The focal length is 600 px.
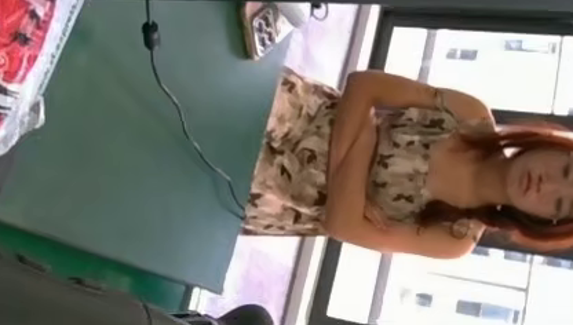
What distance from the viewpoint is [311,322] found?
282.3cm

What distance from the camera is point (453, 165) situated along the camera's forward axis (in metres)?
1.054

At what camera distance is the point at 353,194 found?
3.607 ft

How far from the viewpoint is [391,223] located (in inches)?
42.64

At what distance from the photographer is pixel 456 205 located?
1.062 meters
